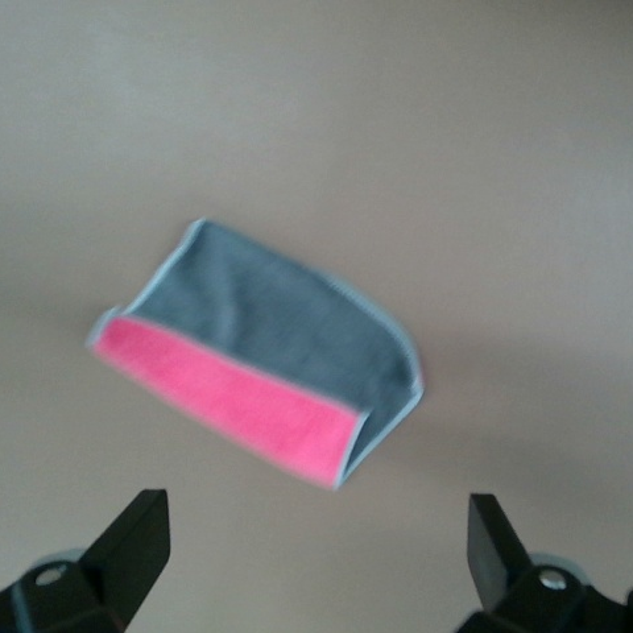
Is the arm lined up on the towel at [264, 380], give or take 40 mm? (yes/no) No
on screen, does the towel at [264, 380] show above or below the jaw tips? Above
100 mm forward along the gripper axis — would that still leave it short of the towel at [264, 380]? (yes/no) Yes
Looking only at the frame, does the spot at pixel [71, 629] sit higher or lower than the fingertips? Lower
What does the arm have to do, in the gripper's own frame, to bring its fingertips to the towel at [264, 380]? Left 67 mm, down 27 mm, forward 282 mm
